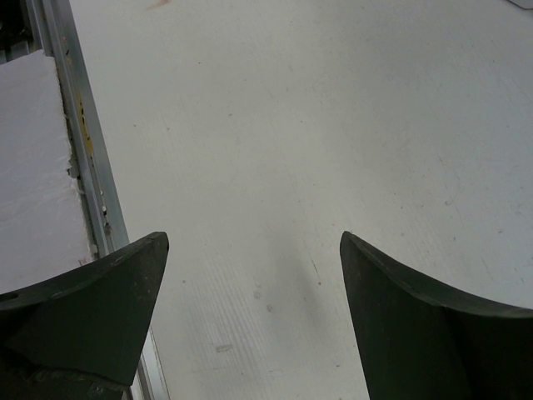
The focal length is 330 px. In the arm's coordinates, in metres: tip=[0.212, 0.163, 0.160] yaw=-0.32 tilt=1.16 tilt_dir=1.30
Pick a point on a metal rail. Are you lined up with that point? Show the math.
Metal rail: at (84, 142)
Where the gripper would land if lowered vertically: (276, 267)
Offset right in the image ≈ -0.210 m
Offset up in the image ≈ 0.135 m
Image right, in the arm's axes = (cos(yaw), sin(yaw)) = (cos(-0.32), sin(-0.32)) = (0.949, -0.315)
Image up, in the arm's axes = (-sin(yaw), cos(yaw)) = (0.315, 0.949)
Move = offset right × image right + offset up × image up = -0.210 × (0.949, -0.315) + 0.135 × (0.315, 0.949) = (-0.157, 0.194) m
Goal = tip + move = (0.212, 0.163) + (-0.157, 0.194) = (0.055, 0.357) m
Distance to move = √((-0.157)² + 0.194²) = 0.250 m
Lined up (within 0.02 m)? 0.250 ≥ 0.02, so no
